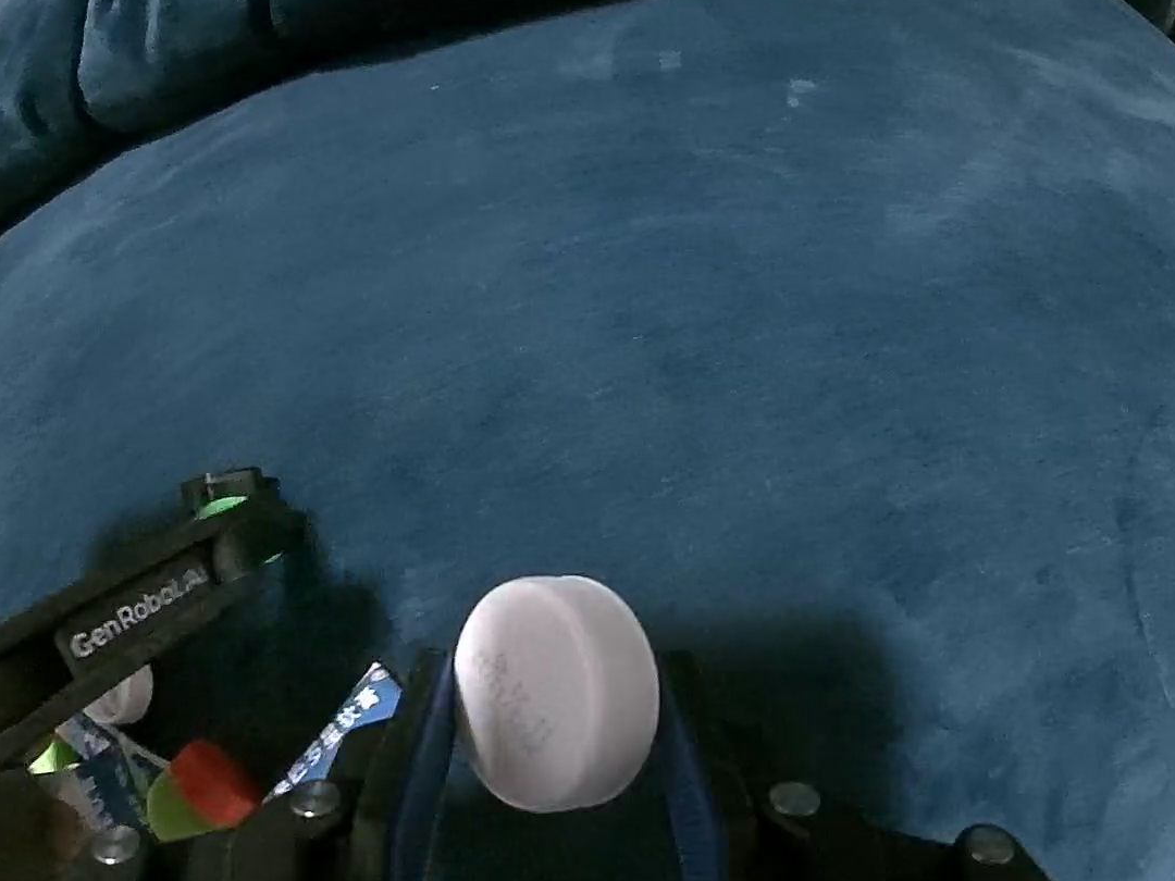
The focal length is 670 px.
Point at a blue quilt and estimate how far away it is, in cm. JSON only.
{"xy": [895, 323], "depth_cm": 19.2}
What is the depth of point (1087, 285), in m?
0.179
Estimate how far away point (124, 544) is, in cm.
23.2
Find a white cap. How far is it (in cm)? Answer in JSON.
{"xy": [557, 672], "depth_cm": 10.5}
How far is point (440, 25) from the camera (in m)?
0.314
